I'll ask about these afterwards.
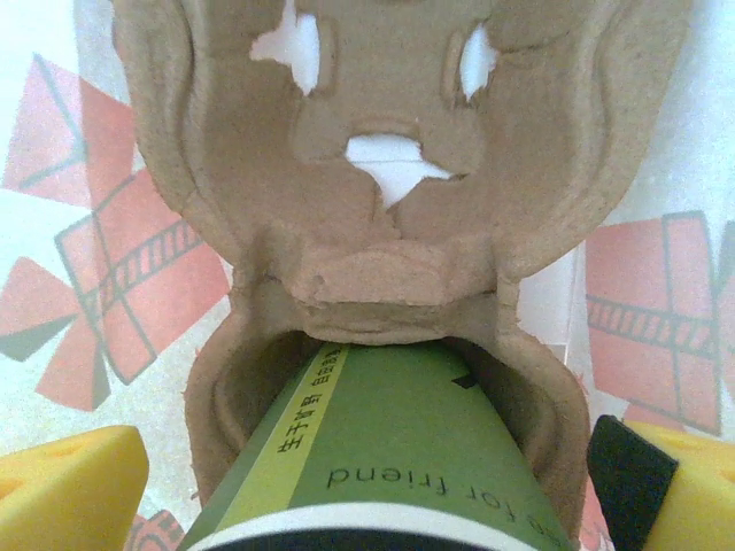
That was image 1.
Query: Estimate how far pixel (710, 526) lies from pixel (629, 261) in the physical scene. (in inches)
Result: 4.2
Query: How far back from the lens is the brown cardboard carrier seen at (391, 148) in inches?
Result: 5.4
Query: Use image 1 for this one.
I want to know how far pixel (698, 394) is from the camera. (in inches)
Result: 6.7
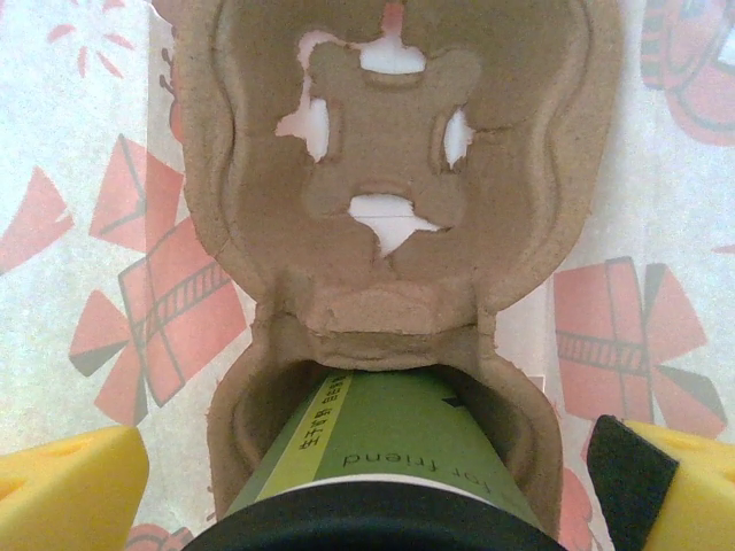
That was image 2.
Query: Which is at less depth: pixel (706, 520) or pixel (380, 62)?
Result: pixel (706, 520)
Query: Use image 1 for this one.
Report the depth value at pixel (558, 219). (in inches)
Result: 4.0
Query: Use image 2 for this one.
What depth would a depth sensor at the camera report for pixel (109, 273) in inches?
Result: 7.5
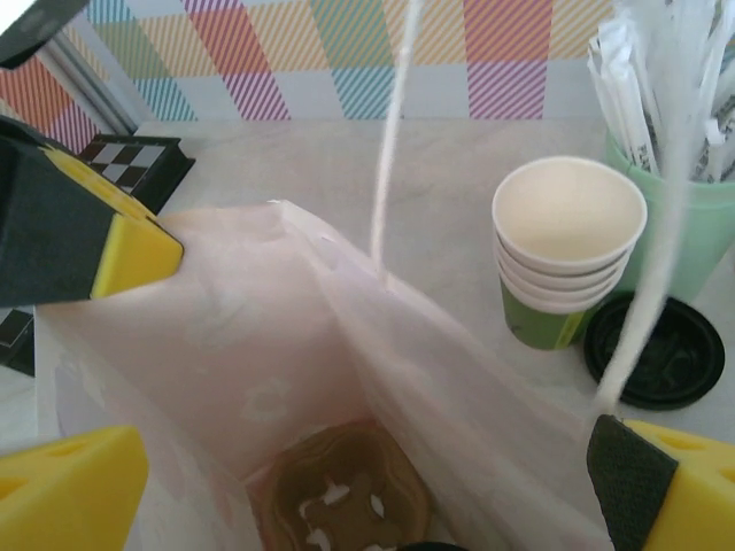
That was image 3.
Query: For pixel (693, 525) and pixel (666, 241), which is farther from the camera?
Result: pixel (666, 241)
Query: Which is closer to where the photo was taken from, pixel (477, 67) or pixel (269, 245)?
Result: pixel (269, 245)
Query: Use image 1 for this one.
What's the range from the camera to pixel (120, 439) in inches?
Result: 3.4
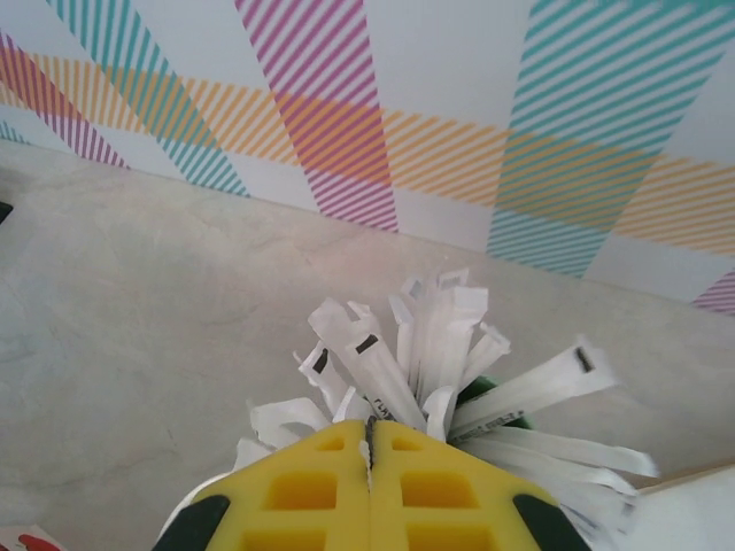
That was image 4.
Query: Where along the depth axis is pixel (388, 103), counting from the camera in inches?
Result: 12.0
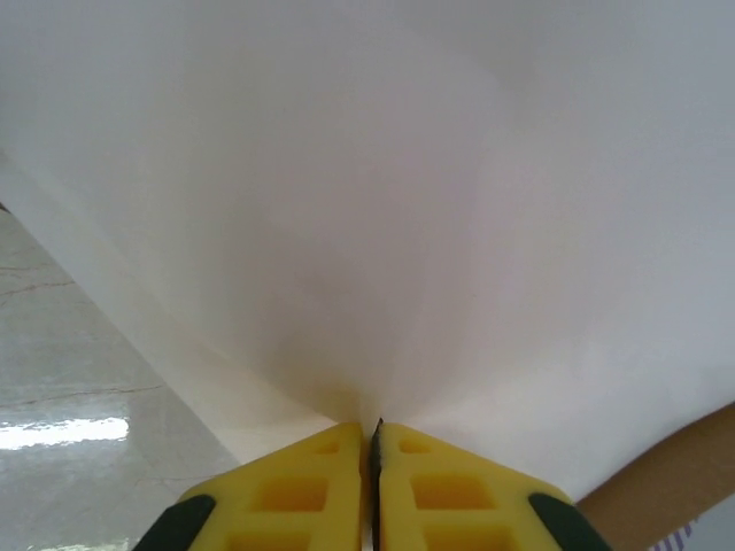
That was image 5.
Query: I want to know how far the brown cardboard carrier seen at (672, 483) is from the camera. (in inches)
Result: 4.9
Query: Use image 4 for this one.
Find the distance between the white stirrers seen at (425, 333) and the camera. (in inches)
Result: 7.4
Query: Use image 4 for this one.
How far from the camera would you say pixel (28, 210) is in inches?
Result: 21.8
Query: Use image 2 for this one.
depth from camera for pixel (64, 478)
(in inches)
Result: 2.8
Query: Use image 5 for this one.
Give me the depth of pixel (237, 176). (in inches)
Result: 4.1
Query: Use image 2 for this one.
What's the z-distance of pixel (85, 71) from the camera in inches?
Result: 6.3
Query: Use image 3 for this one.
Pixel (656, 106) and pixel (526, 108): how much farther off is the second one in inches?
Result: 10.7
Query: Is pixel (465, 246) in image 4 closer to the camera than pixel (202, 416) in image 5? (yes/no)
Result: No
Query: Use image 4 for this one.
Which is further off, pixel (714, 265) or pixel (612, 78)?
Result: pixel (714, 265)
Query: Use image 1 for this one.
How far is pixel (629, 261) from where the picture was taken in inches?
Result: 6.0
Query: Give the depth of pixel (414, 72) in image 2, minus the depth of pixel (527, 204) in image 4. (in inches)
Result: -7.6
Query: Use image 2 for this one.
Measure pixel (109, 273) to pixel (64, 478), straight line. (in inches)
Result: 5.4
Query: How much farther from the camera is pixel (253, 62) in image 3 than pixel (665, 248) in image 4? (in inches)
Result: 10.8
